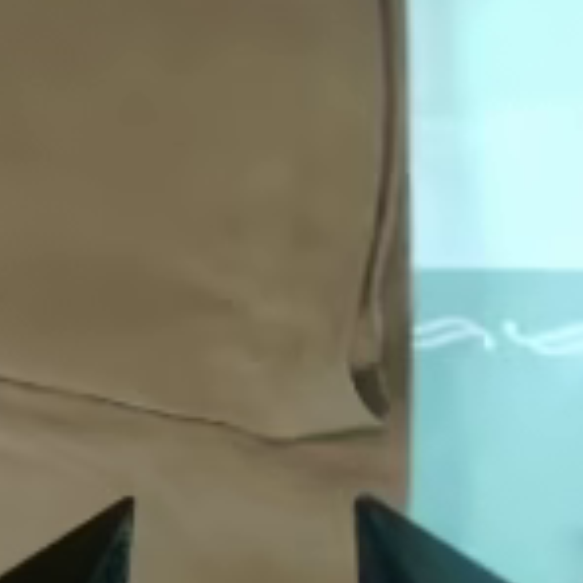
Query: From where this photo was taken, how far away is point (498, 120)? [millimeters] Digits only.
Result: 228
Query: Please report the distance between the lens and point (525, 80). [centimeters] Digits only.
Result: 22.2
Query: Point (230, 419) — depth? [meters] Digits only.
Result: 0.296
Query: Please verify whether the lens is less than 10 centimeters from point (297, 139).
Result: No
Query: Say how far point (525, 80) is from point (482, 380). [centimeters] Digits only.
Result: 8.5
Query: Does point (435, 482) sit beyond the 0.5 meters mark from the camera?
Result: No
